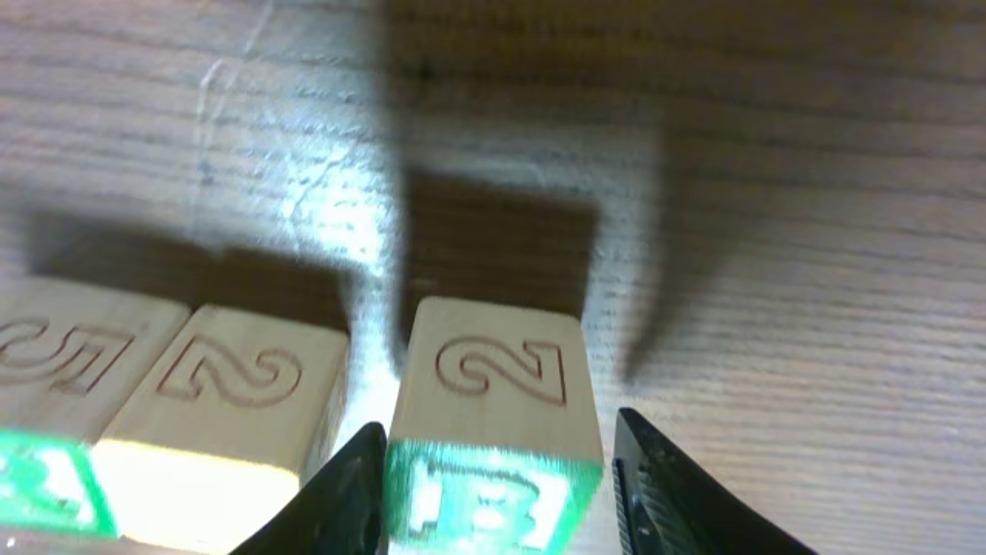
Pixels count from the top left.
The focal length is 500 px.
**Camera stays still; the wooden cube at pixel 87,333 moves. Right or left to be horizontally centred?
(A) left
(B) right**
(B) right

**Name the horizontal direction in the image that the green-lettered block at pixel 53,500 should be moved to align with the gripper.
(A) left
(B) right**
(B) right

**In the camera frame, which vertical direction should the end effector take to move away from the wooden cube at pixel 87,333: up or down?
(A) down
(B) up**
(A) down

**In screen terms, is the wooden cube at pixel 87,333 up or down from the green-lettered block at pixel 53,500?
(A) down
(B) up**
(B) up

